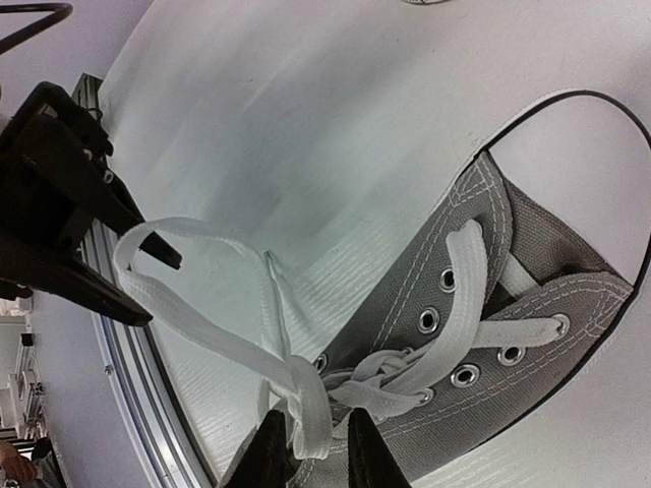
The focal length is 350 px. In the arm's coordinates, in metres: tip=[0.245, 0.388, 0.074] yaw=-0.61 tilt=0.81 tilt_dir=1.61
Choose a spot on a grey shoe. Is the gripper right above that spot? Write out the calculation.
Grey shoe: pixel (547, 277)
Going straight down, the gripper lands at: (334, 415)
Offset right in the image ~ 0.063 m
Offset up in the image ~ 0.041 m
Image right, in the arm's axes = (cos(yaw), sin(yaw)) = (cos(-0.61), sin(-0.61)) = (0.820, -0.573)
Image up, in the arm's axes = (-sin(yaw), cos(yaw)) = (0.573, 0.820)
Move = offset right * image right + offset up * image up = 0.063 * (0.820, -0.573) + 0.041 * (0.573, 0.820) = (0.075, -0.002) m
New position = tip + move = (0.245, 0.388) + (0.075, -0.002) = (0.320, 0.386) m
Length of the move = sqrt(0.075**2 + (-0.002)**2) = 0.075 m
Lined up (within 0.02 m)? 0.075 >= 0.02, so no
